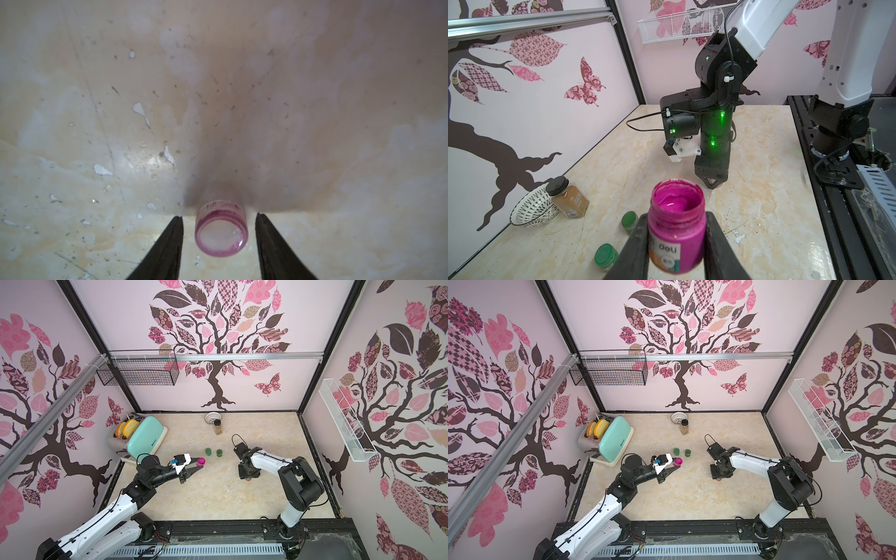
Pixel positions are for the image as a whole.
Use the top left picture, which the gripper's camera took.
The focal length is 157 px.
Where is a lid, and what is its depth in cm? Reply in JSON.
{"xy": [221, 233], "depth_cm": 9.1}
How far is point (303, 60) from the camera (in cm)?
7.4
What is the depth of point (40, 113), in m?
0.079
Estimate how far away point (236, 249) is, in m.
0.094
